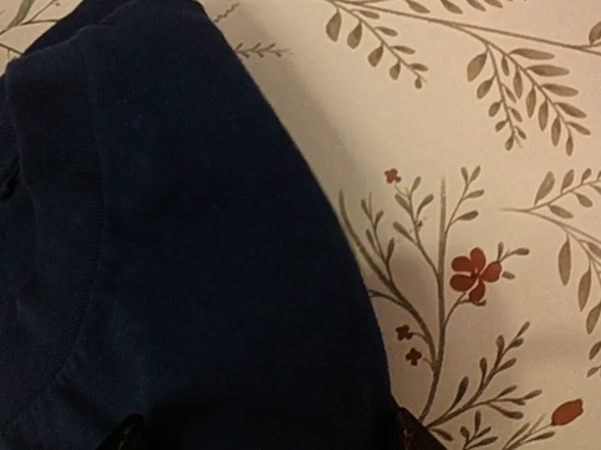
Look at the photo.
To aim the arm at the navy fabric seen at (138, 238), jog it 3.0 cm to the left and 4.1 cm up.
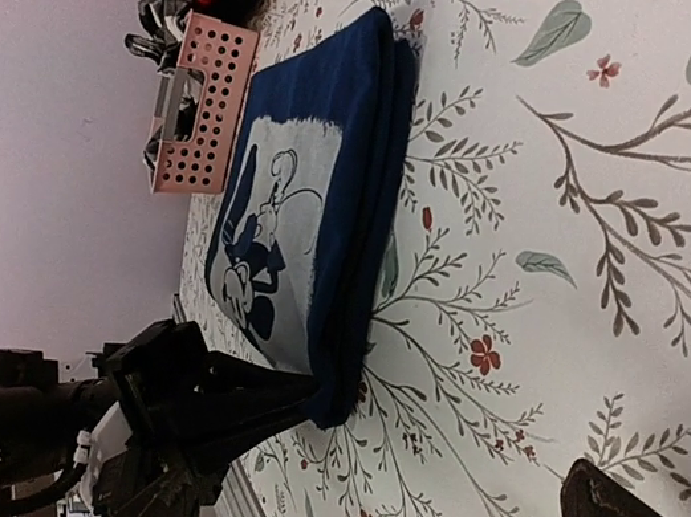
To aim the arm at the cloth seen at (309, 98), jog it 3.7 cm to the left and 6.7 cm up.
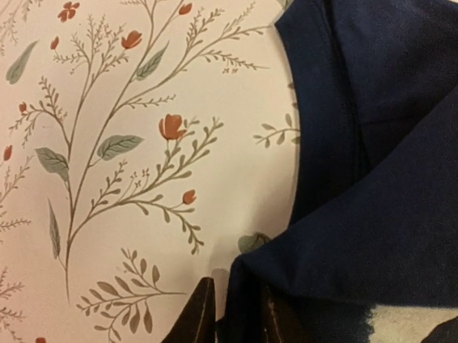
To aim the arm at the navy cloth seen at (395, 62), jog it 6.7 cm to the right and 7.7 cm up.
